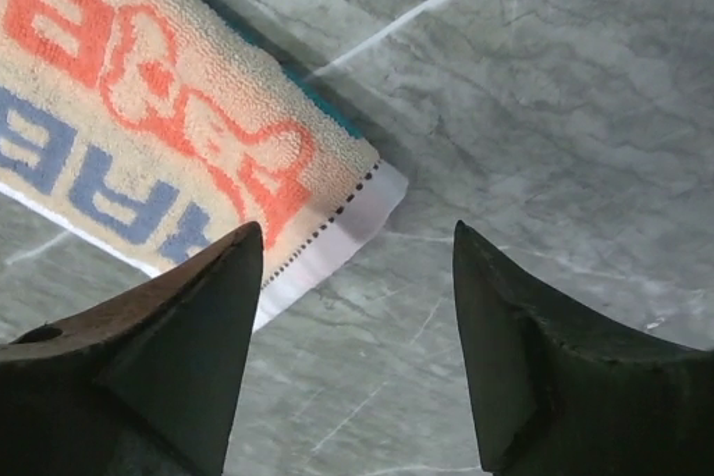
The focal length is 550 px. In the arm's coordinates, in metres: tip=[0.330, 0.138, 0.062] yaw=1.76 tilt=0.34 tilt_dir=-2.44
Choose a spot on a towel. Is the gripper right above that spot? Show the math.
Towel: at (82, 85)
Going straight down, the gripper lands at: (375, 175)
Offset right in the picture ~ -0.106 m
Offset up in the picture ~ 0.018 m
Picture right, in the arm's axes = (cos(yaw), sin(yaw)) = (cos(1.76), sin(1.76)) = (-0.188, 0.982)
Picture up, in the arm's axes = (-sin(yaw), cos(yaw)) = (-0.982, -0.188)
Move = offset right * picture right + offset up * picture up = -0.106 * (-0.188, 0.982) + 0.018 * (-0.982, -0.188) = (0.002, -0.107) m
Goal = tip + move = (0.330, 0.138) + (0.002, -0.107) = (0.332, 0.031) m
Distance to move = sqrt(0.002**2 + (-0.107)**2) = 0.107 m
Lined up (within 0.02 m)? 0.107 >= 0.02, so no
